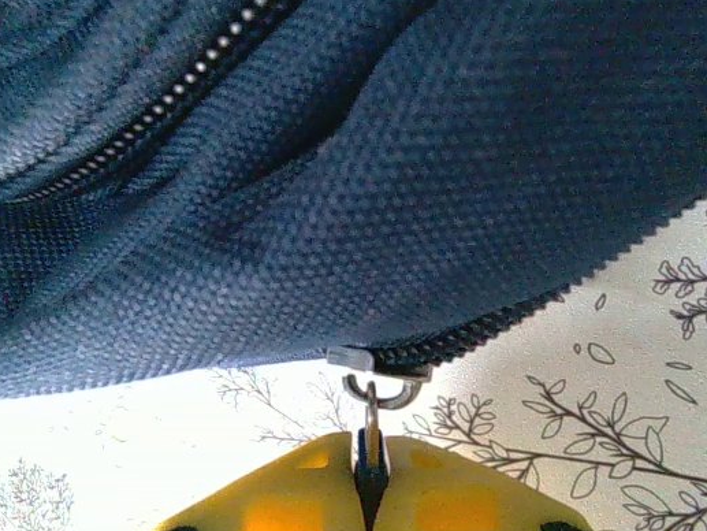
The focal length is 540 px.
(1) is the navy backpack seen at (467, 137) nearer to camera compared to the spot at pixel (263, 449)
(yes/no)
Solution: yes
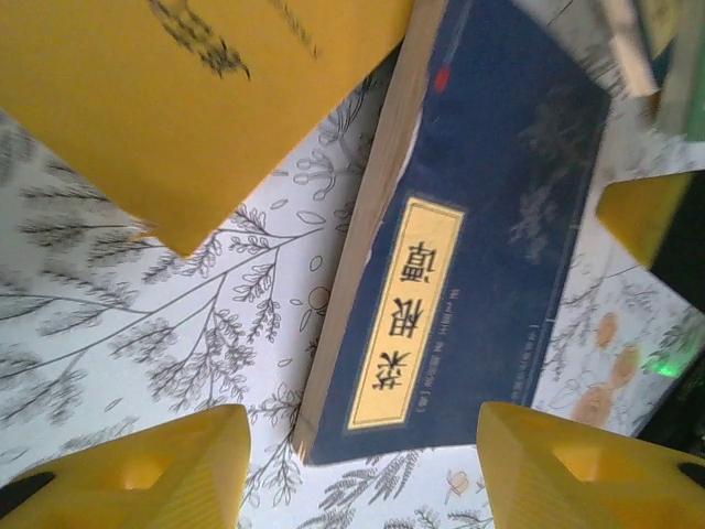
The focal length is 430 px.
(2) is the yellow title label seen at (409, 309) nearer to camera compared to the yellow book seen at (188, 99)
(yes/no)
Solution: no
